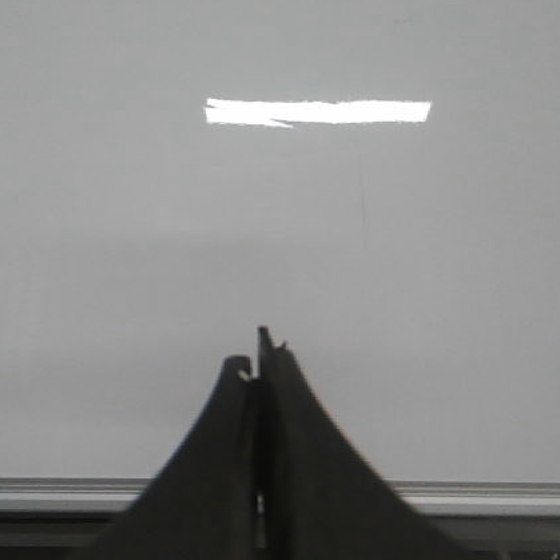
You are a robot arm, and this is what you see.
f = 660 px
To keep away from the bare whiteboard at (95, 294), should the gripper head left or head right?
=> right
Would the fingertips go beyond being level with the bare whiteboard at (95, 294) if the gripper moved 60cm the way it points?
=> yes
